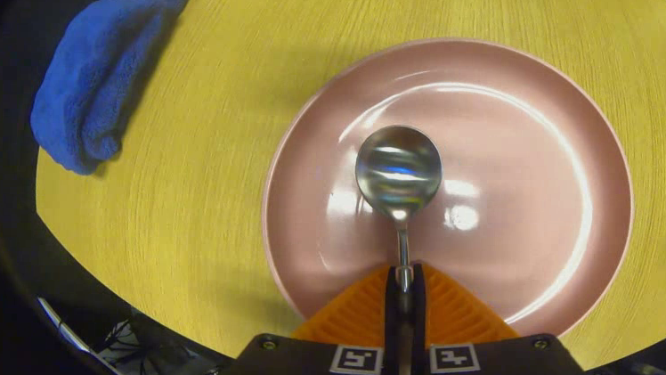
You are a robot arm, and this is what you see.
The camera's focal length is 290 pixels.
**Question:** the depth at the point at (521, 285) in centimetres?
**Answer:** That's 13.4 cm.

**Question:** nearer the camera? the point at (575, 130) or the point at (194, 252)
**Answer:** The point at (575, 130), by the look of it.

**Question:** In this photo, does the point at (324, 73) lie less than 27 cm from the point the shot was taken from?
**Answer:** yes

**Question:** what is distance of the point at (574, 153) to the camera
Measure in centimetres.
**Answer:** The depth is 13.1 cm.

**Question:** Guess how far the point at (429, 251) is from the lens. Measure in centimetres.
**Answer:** Close to 14.7 cm.

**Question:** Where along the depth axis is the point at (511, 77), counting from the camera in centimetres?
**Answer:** Roughly 13.4 cm from the viewpoint.

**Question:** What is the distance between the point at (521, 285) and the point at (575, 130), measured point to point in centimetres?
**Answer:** About 11.4 cm.

